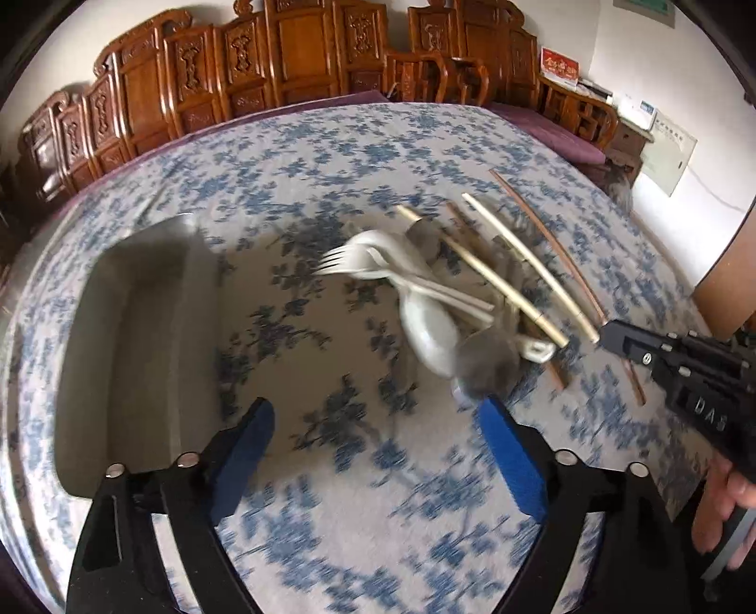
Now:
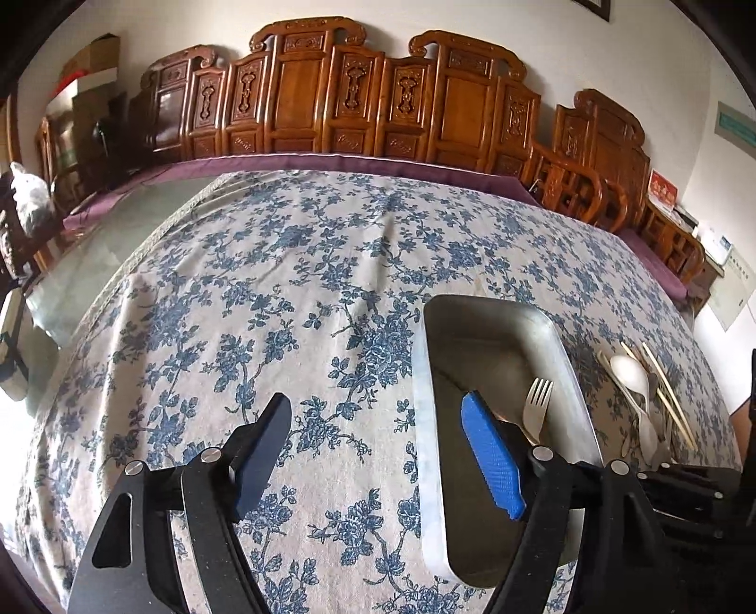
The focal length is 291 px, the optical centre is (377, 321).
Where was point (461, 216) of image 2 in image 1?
[238, 148]
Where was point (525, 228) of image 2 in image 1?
[315, 130]
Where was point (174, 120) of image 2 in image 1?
[53, 167]
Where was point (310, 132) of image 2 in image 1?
[163, 125]
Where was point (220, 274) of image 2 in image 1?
[51, 295]
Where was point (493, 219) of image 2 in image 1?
[277, 135]
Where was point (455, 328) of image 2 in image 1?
[141, 266]
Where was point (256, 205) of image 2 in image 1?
[83, 224]
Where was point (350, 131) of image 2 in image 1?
[197, 108]
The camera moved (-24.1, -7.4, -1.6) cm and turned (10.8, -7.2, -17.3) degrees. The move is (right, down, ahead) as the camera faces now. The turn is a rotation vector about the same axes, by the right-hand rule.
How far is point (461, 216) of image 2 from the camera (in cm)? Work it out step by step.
Same point in image 1: (238, 148)
Lens distortion: too large to triangulate
Estimated depth: about 47.0 cm
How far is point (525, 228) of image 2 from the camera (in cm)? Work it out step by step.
Same point in image 1: (315, 130)
Lens distortion: too large to triangulate
Estimated depth: about 47.8 cm
